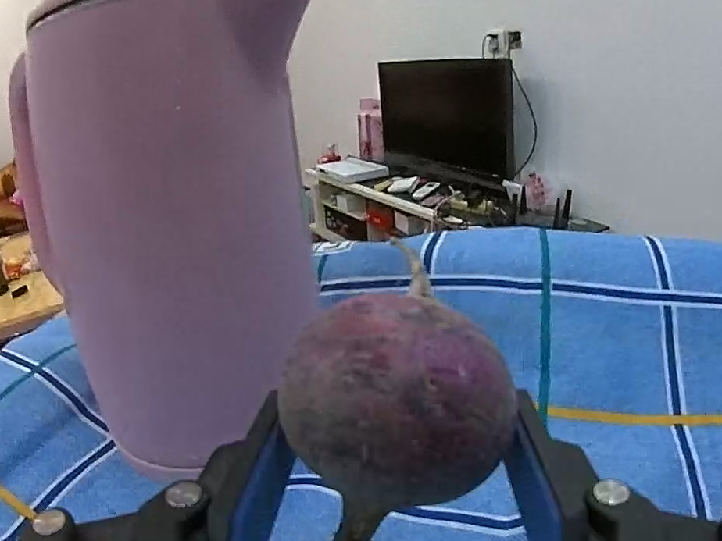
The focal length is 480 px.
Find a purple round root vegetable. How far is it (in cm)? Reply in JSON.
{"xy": [395, 396], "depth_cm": 8.2}
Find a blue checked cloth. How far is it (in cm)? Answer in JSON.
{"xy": [686, 361], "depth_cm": 24.3}
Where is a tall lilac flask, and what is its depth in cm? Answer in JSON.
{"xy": [152, 115], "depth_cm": 14.7}
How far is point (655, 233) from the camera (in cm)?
136.0
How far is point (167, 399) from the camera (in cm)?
18.8
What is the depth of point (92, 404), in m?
0.244
